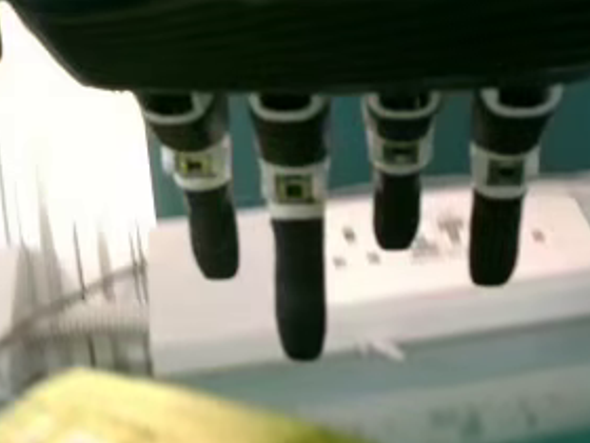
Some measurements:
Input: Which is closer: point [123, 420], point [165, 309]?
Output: point [123, 420]
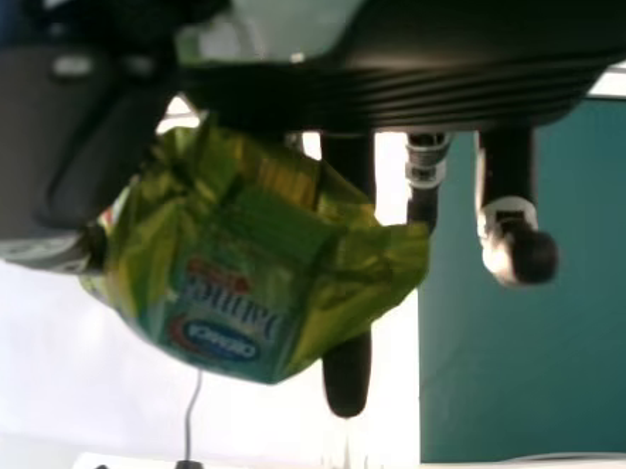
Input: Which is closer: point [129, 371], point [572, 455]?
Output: point [572, 455]
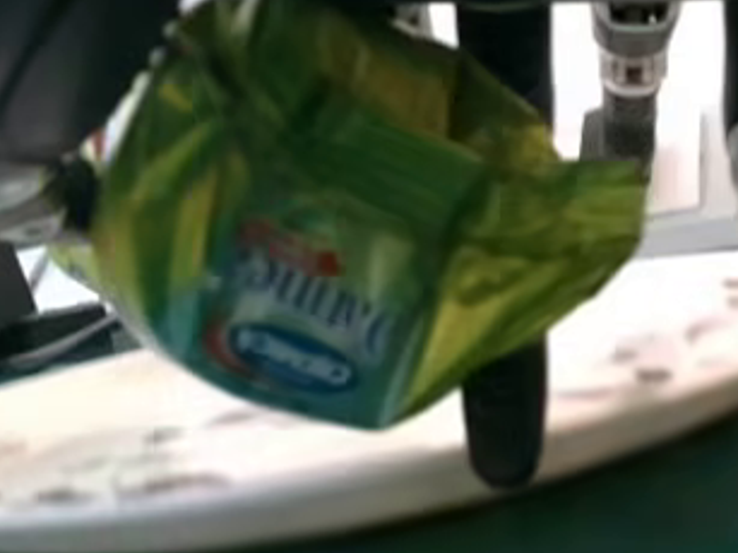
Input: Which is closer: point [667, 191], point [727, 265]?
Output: point [727, 265]
